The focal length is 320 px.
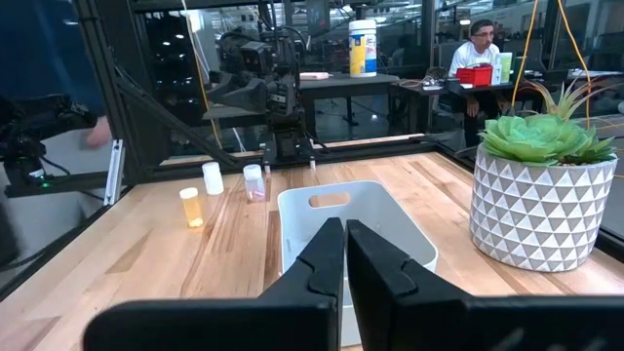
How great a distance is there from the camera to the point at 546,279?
1.159 feet

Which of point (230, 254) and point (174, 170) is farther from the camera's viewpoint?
point (174, 170)

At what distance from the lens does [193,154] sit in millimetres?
843

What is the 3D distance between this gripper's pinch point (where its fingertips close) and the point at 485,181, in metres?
0.329

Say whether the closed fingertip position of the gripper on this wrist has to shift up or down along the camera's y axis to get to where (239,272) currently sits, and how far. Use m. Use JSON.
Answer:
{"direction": "down", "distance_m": 0.106}

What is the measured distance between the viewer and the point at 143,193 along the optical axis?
696 mm

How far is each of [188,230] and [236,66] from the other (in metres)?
0.310

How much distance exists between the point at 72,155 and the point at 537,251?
3.019 ft

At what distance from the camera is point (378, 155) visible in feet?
2.666

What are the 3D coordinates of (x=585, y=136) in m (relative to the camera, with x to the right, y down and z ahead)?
(0.282, -0.042, 0.329)

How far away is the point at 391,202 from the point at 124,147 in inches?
24.06

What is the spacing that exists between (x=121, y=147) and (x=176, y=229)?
298 mm

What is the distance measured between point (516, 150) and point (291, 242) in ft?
0.959

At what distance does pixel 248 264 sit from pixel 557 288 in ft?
1.185

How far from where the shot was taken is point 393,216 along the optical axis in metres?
0.385

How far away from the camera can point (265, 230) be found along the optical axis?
1.655 feet

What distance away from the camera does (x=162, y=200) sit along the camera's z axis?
2.136 feet

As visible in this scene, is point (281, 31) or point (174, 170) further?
point (174, 170)

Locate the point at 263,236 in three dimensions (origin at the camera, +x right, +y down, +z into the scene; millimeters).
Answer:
(-82, 93, 488)

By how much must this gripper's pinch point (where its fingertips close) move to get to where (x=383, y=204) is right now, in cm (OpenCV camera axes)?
(7.7, 1.8, 30.7)

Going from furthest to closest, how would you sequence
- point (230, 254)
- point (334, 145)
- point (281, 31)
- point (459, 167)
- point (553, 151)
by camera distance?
point (334, 145) → point (459, 167) → point (281, 31) → point (230, 254) → point (553, 151)

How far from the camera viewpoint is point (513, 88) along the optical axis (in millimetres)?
2320

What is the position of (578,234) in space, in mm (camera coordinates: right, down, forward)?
(283, 63, 339)

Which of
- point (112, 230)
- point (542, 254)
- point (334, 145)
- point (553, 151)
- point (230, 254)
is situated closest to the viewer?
point (553, 151)

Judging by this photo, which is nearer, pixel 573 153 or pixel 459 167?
pixel 573 153

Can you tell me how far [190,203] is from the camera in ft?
1.698

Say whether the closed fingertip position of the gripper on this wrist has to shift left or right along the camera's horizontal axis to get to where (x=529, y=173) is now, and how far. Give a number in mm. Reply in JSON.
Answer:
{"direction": "right", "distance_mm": 212}
